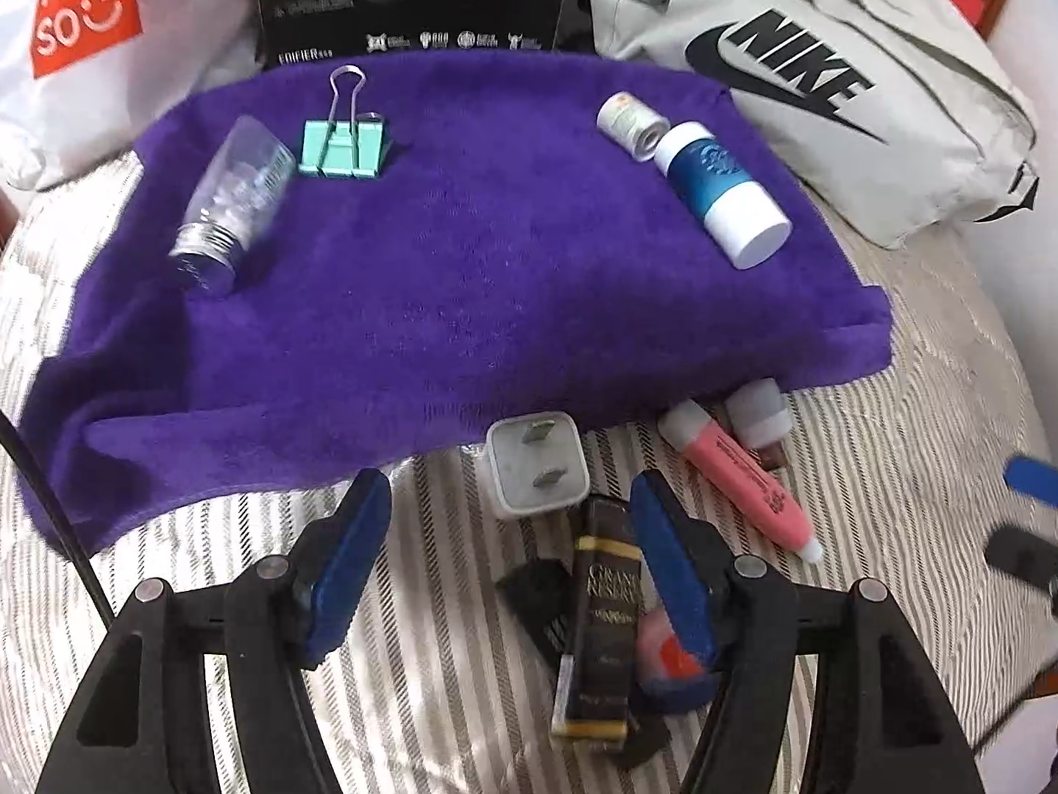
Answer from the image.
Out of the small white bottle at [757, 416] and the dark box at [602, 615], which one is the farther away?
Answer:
small white bottle
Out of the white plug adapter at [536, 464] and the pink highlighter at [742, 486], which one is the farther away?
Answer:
pink highlighter
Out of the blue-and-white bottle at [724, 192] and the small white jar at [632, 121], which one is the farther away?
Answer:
small white jar
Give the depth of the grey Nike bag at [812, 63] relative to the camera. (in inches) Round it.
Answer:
7
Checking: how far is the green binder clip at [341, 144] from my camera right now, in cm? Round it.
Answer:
19
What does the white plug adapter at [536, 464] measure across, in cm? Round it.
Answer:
3
